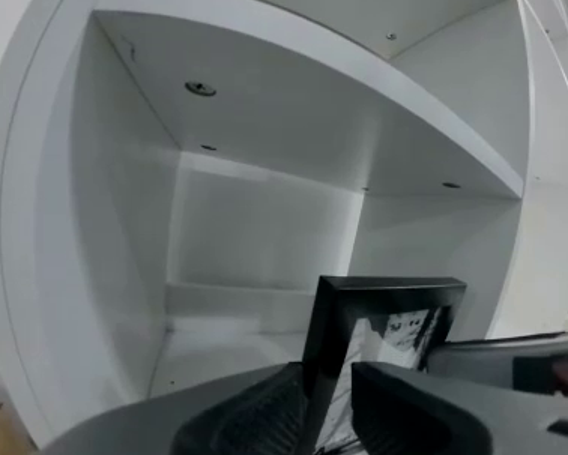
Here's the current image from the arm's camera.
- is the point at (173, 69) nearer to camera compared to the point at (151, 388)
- Yes
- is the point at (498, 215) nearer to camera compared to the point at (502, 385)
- No
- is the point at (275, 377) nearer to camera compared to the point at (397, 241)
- Yes
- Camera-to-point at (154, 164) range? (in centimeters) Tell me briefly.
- Maybe 17.3 cm.
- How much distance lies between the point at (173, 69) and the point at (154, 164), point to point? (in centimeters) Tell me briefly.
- Close to 10.3 cm.
